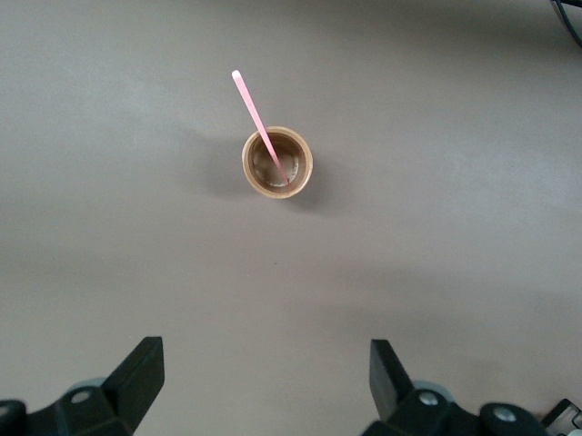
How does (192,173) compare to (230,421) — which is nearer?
(192,173)

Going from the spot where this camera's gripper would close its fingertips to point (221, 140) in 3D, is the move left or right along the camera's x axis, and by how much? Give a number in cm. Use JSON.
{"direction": "left", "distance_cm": 9.4}

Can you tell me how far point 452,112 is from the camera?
1.709 feet

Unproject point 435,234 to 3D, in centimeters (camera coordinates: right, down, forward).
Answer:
(22.1, 2.4, 54.6)

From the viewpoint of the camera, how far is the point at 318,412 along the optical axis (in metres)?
0.583

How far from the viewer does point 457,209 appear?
54.2 cm

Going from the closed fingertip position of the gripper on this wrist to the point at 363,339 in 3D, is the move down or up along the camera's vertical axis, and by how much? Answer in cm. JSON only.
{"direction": "down", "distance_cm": 13.4}

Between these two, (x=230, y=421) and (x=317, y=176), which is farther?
(x=230, y=421)

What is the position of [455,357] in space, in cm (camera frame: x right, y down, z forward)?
(26.7, 22.8, 57.7)

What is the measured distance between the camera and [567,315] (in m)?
0.574

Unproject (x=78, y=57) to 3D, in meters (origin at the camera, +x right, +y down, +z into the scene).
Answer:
(-0.303, -0.229, 0.492)

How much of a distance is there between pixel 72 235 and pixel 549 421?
833mm

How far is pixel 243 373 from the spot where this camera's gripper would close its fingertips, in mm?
452

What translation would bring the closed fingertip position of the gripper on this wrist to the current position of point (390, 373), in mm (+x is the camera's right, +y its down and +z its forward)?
(44, -7, -45)

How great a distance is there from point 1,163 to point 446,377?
0.767 metres

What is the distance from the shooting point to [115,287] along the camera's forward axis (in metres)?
0.540

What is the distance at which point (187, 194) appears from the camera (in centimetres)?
52.4

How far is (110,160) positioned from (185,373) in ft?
1.159

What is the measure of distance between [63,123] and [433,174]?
0.550 metres

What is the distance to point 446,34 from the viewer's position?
1.657 ft

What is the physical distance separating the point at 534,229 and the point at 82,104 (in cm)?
70.9

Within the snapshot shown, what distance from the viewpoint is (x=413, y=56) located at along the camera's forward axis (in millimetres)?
508

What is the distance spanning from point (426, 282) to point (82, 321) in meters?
0.546

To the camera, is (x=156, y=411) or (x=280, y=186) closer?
(x=280, y=186)

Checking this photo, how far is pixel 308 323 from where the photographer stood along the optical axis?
1.836 feet
